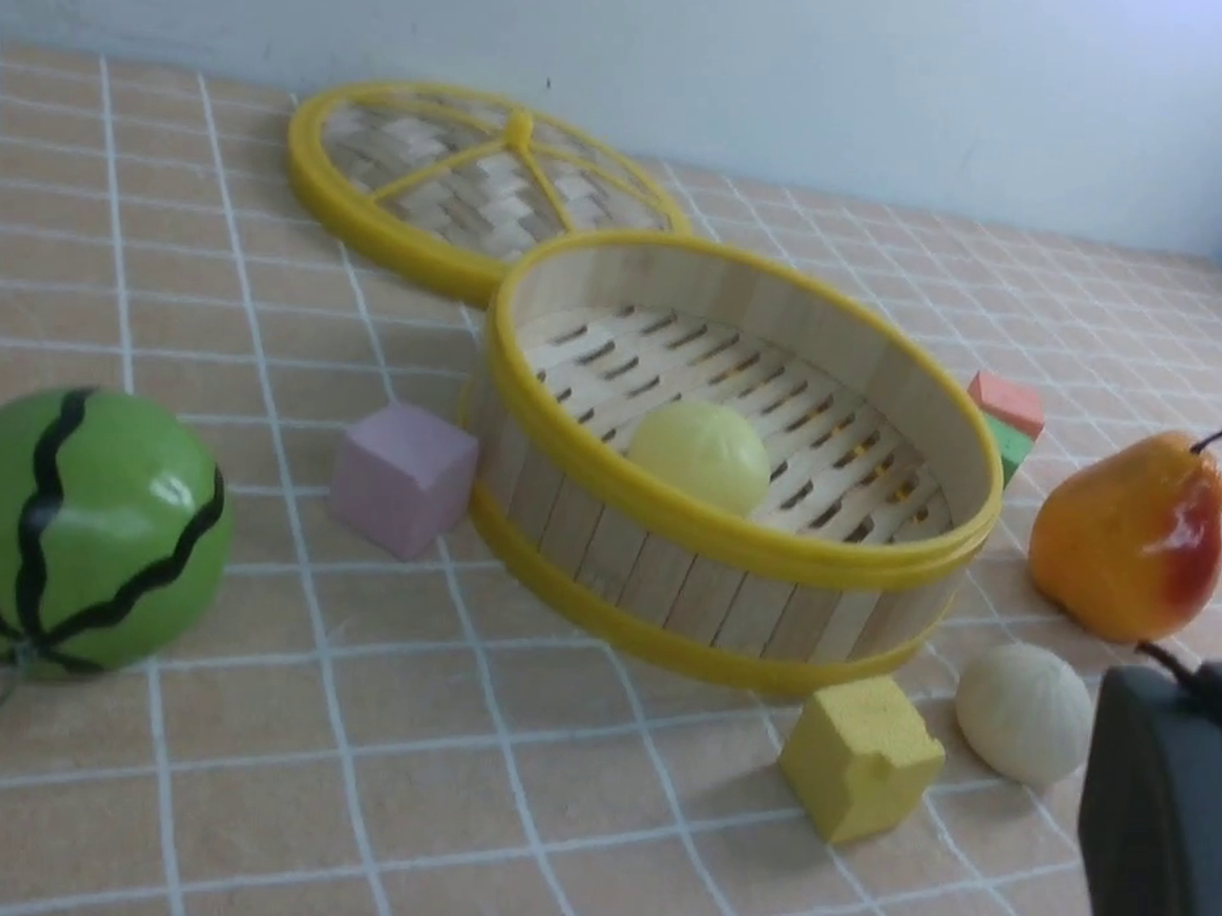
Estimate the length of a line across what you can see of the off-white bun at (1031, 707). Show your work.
Real size ≈ 4.6 cm
Endpoints: (981, 758), (1071, 668)
Apparent size = √((1071 − 981)² + (758 − 668)²) = 127 px
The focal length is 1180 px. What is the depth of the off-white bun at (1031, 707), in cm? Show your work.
Distance from the camera = focal length × real size ÷ apparent size = 1180 × 4.6 ÷ 127 = 42.7 cm
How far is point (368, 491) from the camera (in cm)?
40.5
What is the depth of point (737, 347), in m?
0.571
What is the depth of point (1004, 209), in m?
0.991
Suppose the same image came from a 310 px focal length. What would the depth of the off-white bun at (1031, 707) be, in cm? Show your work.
Distance from the camera = focal length × real size ÷ apparent size = 310 × 4.6 ÷ 127 = 11.2 cm
